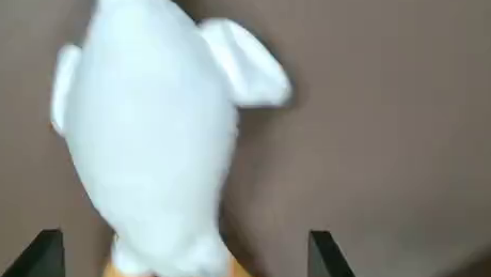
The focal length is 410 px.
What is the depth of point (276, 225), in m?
0.312
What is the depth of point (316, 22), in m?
0.296
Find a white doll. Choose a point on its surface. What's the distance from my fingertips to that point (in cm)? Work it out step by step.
Where the fingertips would meet: at (189, 234), depth ≈ 15.6 cm
White doll: at (152, 90), depth ≈ 21.9 cm
Forward = object depth - fingertip depth = 21.9 - 15.6 = 6.3 cm
Right of the fingertips ≈ -2.3 cm
Down from the fingertips ≈ -5.4 cm
Straight-line distance = √(forward² + right² + down²) = √(6.3² + (-2.3)² + (-5.4)²) = 8.6 cm
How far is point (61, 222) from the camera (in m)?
0.322
